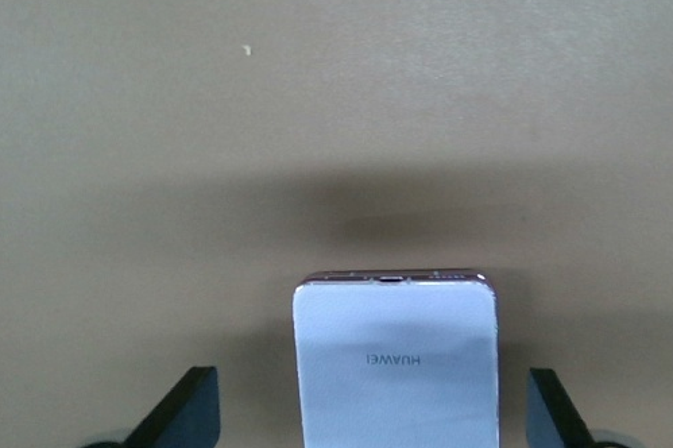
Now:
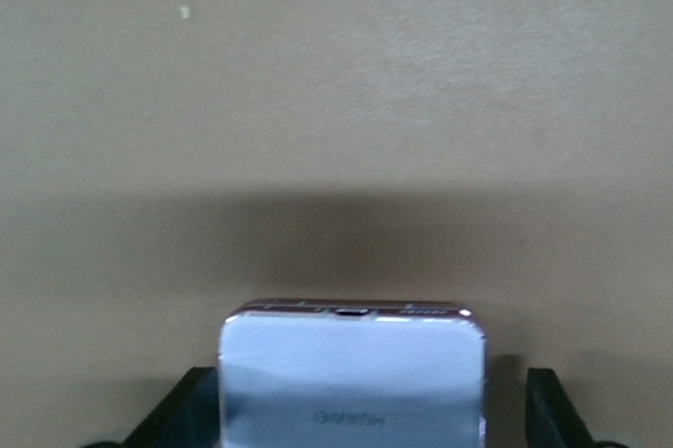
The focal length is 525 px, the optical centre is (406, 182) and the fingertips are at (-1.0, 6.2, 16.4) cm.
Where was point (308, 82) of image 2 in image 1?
[347, 100]
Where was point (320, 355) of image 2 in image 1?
[369, 312]
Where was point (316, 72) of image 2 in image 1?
[353, 91]
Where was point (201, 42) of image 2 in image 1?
[262, 73]
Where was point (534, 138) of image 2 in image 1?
[531, 135]
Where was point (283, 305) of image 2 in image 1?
[339, 276]
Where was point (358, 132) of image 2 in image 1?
[388, 138]
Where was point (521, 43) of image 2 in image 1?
[517, 59]
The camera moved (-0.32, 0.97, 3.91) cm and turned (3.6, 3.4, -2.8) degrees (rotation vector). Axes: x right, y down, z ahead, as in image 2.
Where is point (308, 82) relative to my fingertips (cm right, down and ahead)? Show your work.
In image 1: (347, 100)
Lens distortion: small
Without the rotation = (347, 100) rotated by (-3.6, -3.4, 2.8) degrees = (319, 129)
Shift in y = 129 − 82 = 47 px
Pixels from centre = 129 − 182 = -53 px
Depth = (focal length × move down − pixels from centre × move ahead) ÷ shift = (525 × 0.97 − (-53) × 3.91) ÷ 47 = (509.25 − (-207.23)) ÷ 47 = 716.48 ÷ 47 = 15.2 cm
Right of the camera = (x − centre x) × depth ÷ focal length = (308 − 406) × 15.2 ÷ 525 = -2.8 cm
Down from the camera = (y − centre y) × depth ÷ focal length = (82 − 182) × 15.2 ÷ 525 = -2.9 cm
Offset = (right, down, depth) − fingertips = (-2.8, -2.9, 15.2) − (-1.0, 6.2, 16.4) = (-1.8, -9.1, -1.2) cm
Between the fingers? no
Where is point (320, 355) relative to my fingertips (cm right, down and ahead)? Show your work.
In image 1: (369, 312)
Lens distortion: small
Without the rotation = (369, 312) rotated by (-3.6, -3.4, 2.8) degrees = (329, 346)
Shift in x = 329 − 320 = 9 px, too small to triangulate
Depth by eye ≈ 14.2 cm
Right of the camera = (x − centre x) × depth ÷ focal length = (320 − 406) × 14.2 ÷ 525 = -2.3 cm
Down from the camera = (y − centre y) × depth ÷ focal length = (355 − 182) × 14.2 ÷ 525 = 4.7 cm
Offset = (right, down, depth) − fingertips = (-2.3, 4.7, 14.2) − (-1.0, 6.2, 16.4) = (-1.3, -1.5, -2.2) cm
Between the fingers? maybe
